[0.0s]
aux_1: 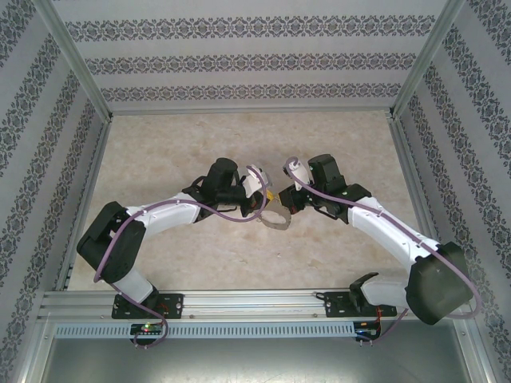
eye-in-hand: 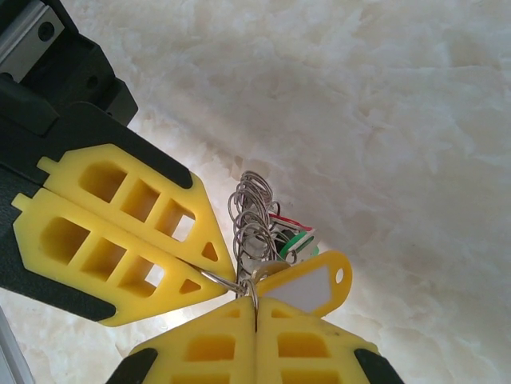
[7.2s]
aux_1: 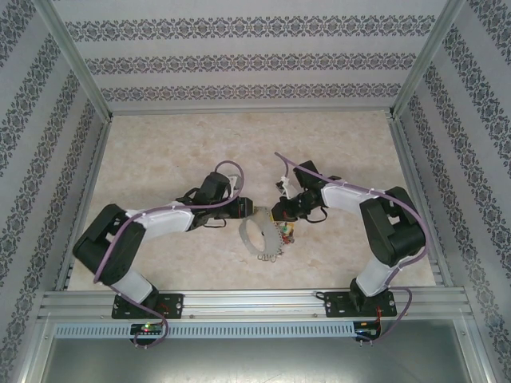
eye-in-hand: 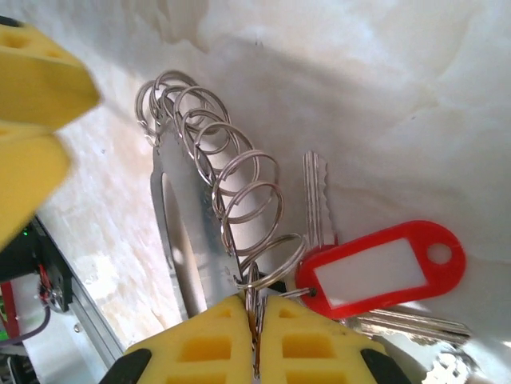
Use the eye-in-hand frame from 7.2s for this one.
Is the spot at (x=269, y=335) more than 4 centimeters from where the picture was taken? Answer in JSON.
{"estimate": true}
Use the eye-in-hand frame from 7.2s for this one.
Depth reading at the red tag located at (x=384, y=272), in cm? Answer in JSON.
{"estimate_cm": 9.7}
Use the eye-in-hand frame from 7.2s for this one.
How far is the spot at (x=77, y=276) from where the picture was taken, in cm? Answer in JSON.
{"estimate_cm": 34.7}
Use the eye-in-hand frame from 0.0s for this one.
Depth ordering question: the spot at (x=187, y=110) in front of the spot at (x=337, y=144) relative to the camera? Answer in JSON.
{"estimate": false}
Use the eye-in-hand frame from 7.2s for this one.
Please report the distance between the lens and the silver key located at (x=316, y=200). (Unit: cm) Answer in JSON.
{"estimate_cm": 11.3}
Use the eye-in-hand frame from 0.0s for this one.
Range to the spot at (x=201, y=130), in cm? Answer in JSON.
{"estimate_cm": 31.6}
